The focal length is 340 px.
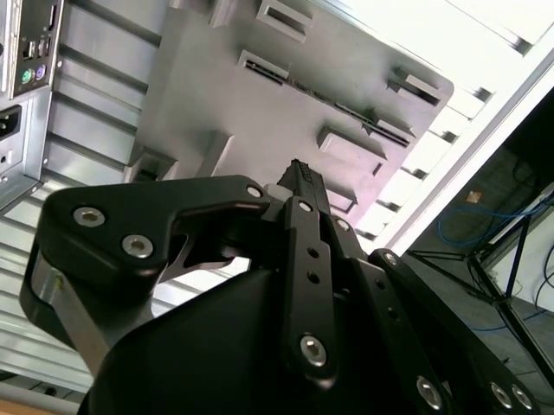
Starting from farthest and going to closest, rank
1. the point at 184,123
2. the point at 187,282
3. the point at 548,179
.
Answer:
the point at 548,179 > the point at 187,282 > the point at 184,123

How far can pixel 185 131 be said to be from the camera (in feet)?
0.947

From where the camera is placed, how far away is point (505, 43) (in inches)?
9.81

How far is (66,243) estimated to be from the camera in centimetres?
7.1

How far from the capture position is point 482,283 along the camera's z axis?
3.761 ft

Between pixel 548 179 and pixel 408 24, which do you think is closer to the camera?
pixel 408 24

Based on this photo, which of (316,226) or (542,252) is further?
(542,252)

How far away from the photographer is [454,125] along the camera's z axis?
28.2 cm

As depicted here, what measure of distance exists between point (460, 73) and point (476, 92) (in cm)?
2.3

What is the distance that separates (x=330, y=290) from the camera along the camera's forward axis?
8.5 centimetres

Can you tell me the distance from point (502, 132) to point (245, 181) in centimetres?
26.3

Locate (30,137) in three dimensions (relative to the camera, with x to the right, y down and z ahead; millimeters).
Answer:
(-211, -57, 291)

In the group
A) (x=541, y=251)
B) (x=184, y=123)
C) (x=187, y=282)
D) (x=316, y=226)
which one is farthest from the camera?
(x=541, y=251)

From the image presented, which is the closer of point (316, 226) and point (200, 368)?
point (200, 368)

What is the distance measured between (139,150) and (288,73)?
149mm

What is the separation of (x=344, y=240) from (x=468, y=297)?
166.9 cm

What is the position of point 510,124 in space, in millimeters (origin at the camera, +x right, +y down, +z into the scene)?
(193, -67, 280)

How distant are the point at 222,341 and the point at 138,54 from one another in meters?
0.261

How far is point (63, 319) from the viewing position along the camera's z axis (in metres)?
0.077

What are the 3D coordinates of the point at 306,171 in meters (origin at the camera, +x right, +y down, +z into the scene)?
(0.015, -0.016, 0.162)

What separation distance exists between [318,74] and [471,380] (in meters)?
0.227

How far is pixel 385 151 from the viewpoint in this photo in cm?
28.9

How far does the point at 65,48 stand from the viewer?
264 millimetres
